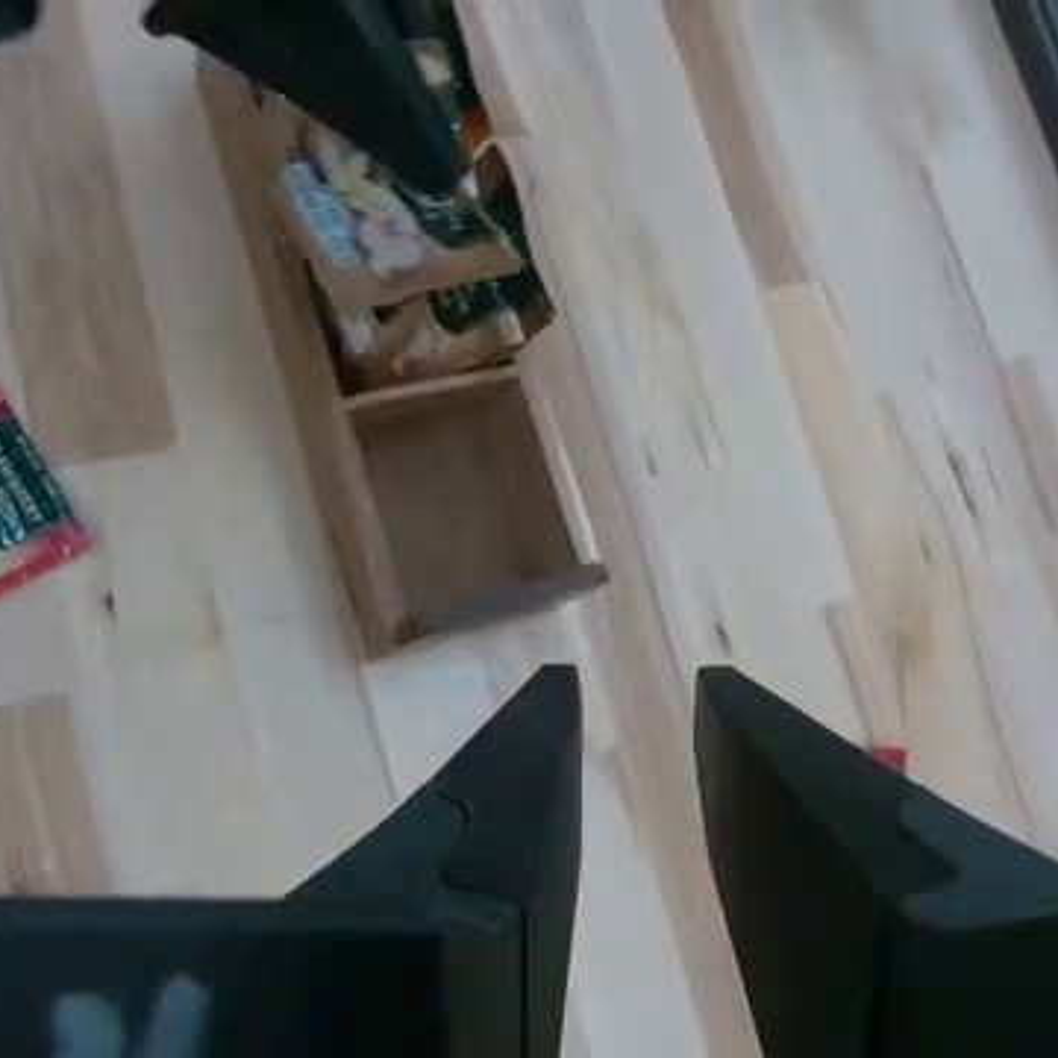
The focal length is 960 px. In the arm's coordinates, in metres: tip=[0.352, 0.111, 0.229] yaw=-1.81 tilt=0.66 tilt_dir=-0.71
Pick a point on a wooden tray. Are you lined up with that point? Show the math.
Wooden tray: pixel (442, 480)
Going straight down, the gripper lands at: (347, 732)
Offset right in the image ≈ 0.031 m
Offset up in the image ≈ 0.094 m
Image right, in the arm's axes = (cos(yaw), sin(yaw)) = (cos(-1.81), sin(-1.81)) = (-0.237, -0.972)
Image up, in the arm's axes = (-sin(yaw), cos(yaw)) = (0.972, -0.237)
Move = offset right × image right + offset up × image up = 0.031 × (-0.237, -0.972) + 0.094 × (0.972, -0.237) = (0.084, -0.052) m
Goal = tip + move = (0.352, 0.111) + (0.084, -0.052) = (0.436, 0.059) m
Distance to move = √(0.084² + (-0.052)²) = 0.099 m
Lined up (within 0.02 m)? 0.099 ≥ 0.02, so no
